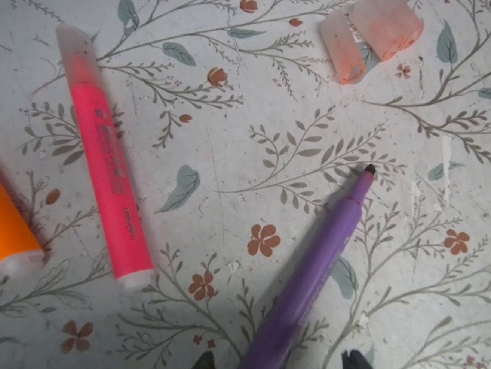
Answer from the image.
Moving the pink pen located at column 131, row 259 horizontally to reach the orange pen located at column 8, row 241: right or left?
left
right or left: gripper position relative to the translucent pen cap located at column 73, row 39 in the photo?
right
To drag the pink pen located at column 131, row 259 across to the translucent pen cap located at column 73, row 39, does it go up or down in the image?
up
